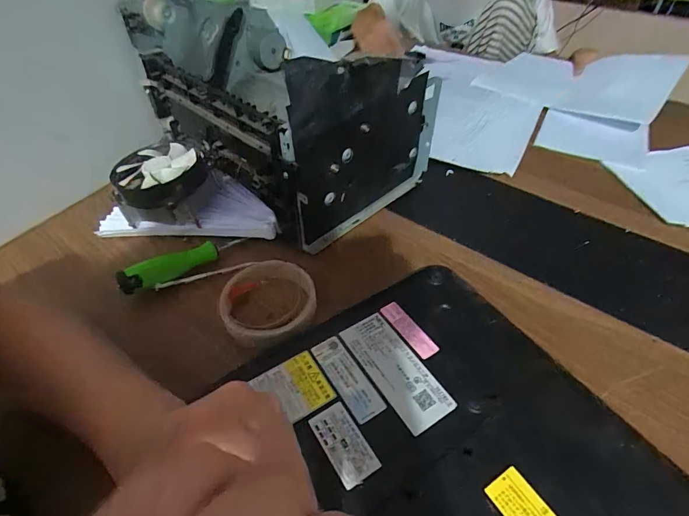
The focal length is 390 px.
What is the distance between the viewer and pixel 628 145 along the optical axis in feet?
1.865

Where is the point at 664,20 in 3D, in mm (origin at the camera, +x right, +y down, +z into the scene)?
(1091, -809, 1322)

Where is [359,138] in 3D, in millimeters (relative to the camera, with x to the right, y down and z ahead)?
(15, -118, 383)

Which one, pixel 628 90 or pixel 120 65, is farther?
pixel 628 90

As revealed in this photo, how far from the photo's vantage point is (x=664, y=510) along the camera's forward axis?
0.225 metres

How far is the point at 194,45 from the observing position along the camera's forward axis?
509mm

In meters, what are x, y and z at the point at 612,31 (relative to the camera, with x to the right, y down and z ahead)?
(0.943, -0.796, 1.364)

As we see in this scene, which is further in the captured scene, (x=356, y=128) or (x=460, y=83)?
(x=460, y=83)

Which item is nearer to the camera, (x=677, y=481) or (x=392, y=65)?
(x=677, y=481)

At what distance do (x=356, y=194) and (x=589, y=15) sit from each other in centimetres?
144.3

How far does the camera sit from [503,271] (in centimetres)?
40.3

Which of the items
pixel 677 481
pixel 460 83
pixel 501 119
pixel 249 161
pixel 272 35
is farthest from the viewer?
pixel 460 83

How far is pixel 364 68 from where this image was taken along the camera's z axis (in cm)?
33.7

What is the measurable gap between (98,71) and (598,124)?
0.746 metres

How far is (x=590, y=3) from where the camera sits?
1311mm

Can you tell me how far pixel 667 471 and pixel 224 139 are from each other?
460 mm

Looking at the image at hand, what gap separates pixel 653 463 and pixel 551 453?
60 mm

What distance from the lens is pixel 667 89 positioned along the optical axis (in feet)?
1.998

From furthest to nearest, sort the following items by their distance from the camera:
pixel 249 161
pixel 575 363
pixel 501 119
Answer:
1. pixel 501 119
2. pixel 249 161
3. pixel 575 363

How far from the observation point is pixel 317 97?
32.4cm

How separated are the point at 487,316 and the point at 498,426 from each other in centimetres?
9.1

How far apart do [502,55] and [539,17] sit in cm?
12.9

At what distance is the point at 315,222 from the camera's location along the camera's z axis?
1.341 feet
